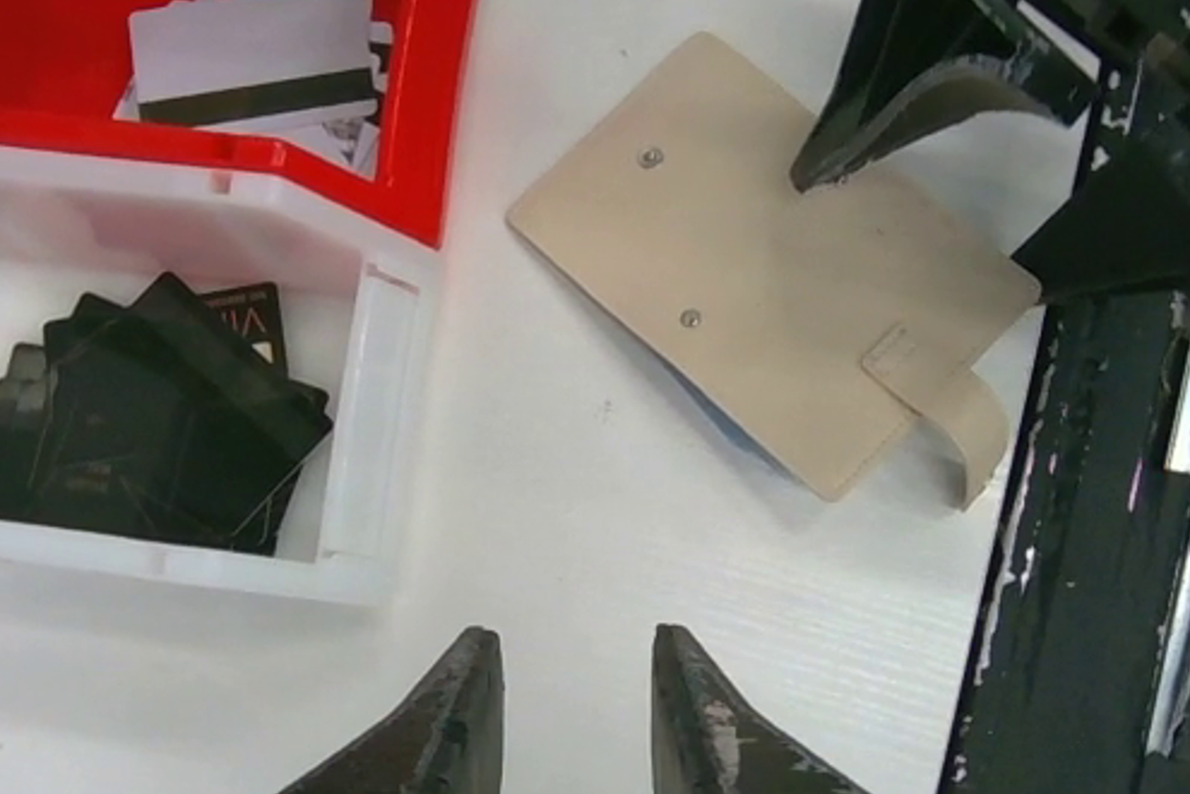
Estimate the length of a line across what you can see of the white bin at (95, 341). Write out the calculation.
Real size: about 12.0 cm
Opposite edges: (66, 569), (119, 161)
Apparent size = sqrt((119 - 66)^2 + (569 - 161)^2) = 411 px
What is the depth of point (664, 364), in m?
0.368
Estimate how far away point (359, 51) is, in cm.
37.7
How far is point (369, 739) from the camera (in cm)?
10.4
